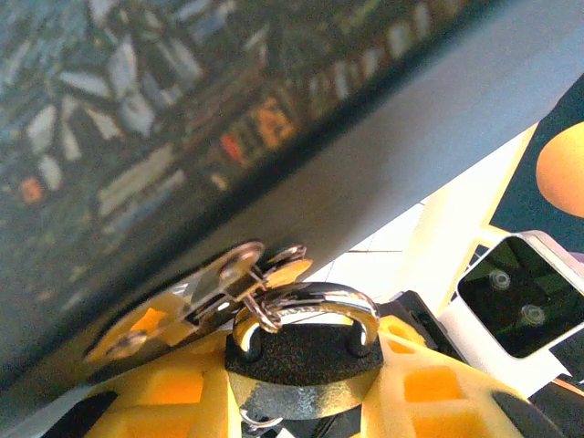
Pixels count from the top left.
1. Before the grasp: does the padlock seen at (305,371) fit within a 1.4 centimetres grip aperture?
no
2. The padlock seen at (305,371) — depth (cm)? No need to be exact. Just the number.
7
